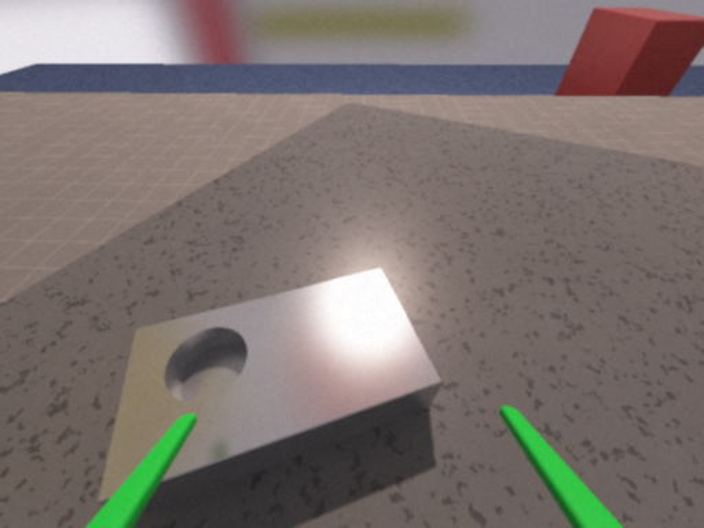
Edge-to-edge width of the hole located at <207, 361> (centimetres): 3.3
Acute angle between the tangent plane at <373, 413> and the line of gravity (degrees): 1
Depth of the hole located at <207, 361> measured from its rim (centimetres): 1.6
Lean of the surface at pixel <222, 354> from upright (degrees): 89
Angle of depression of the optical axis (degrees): 46
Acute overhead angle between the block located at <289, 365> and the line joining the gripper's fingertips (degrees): 17
